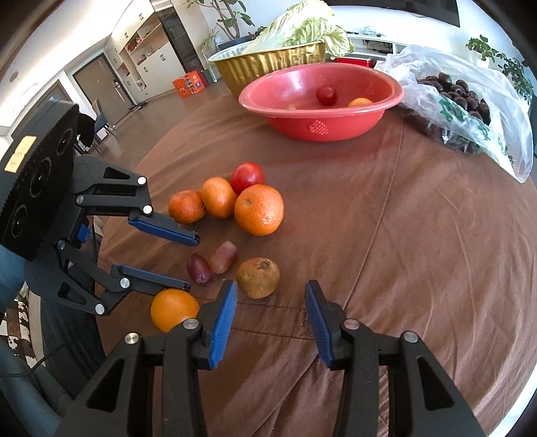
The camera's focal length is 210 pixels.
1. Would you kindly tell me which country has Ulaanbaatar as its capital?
Mongolia
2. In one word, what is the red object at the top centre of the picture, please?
Bowl
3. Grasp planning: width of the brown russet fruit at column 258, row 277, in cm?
Somewhere near 2.7 cm.
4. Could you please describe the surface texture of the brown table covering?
Slightly wrinkled and creased
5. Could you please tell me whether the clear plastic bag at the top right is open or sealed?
Open
